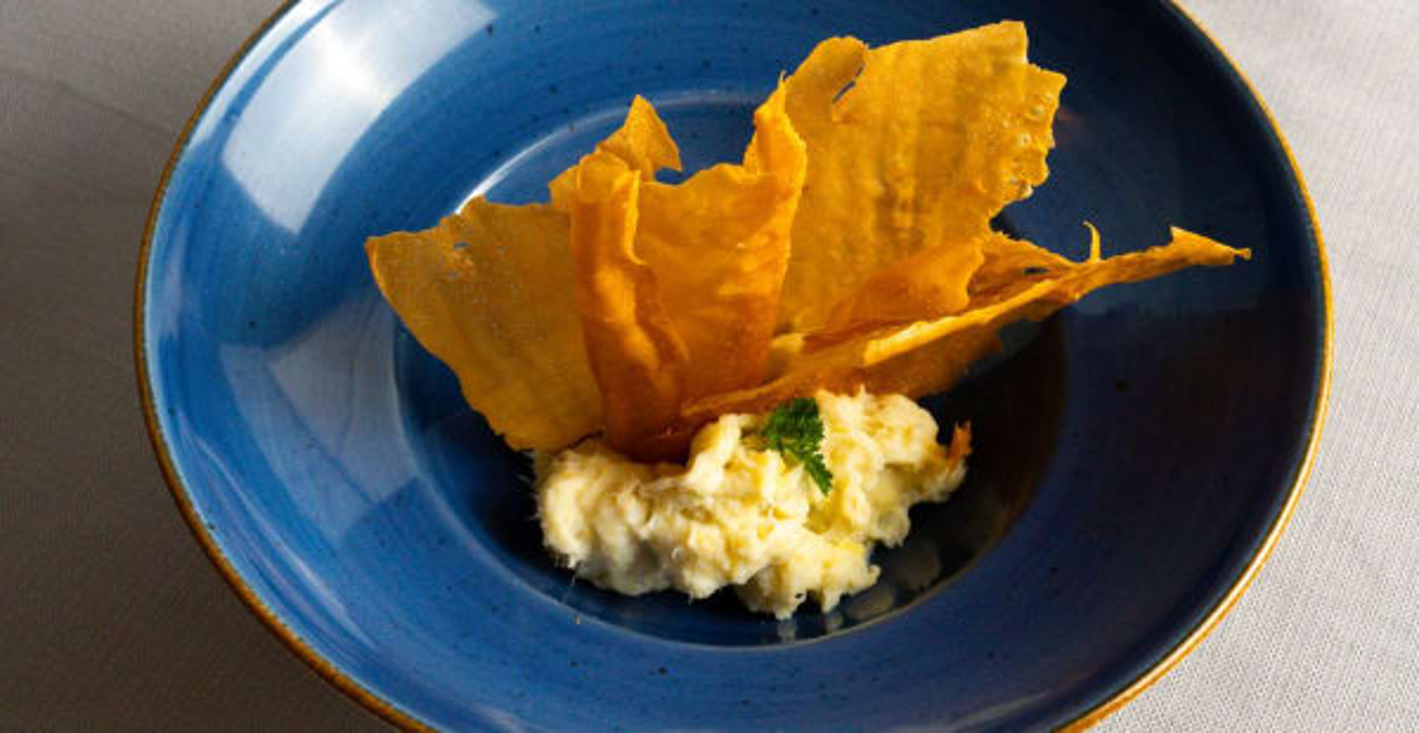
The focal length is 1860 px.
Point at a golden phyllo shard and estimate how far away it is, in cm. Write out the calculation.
Location: (911, 154)
Edge pixels: (779, 320), (1025, 34)
Apparent size = √((1025 − 779)² + (320 − 34)²) = 377 px
True size ≈ 8.1 cm
Distance from the camera = focal length × true size / apparent size = 1860 × 8.1 / 377 = 40.0 cm
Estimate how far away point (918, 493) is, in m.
0.40
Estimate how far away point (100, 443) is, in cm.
43.6
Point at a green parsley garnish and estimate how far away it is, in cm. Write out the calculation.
Location: (800, 438)
Edge pixels: (783, 403), (828, 490)
Apparent size = √((828 − 783)² + (490 − 403)²) = 98 px
True size ≈ 2.0 cm
Distance from the camera = focal length × true size / apparent size = 1860 × 2.0 / 98 = 38.0 cm
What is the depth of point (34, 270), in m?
0.46
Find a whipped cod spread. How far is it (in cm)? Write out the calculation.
Location: (748, 507)
Edge pixels: (545, 535), (961, 474)
Apparent size = √((961 − 545)² + (535 − 474)²) = 420 px
True size ≈ 8.7 cm
Distance from the camera = focal length × true size / apparent size = 1860 × 8.7 / 420 = 38.5 cm
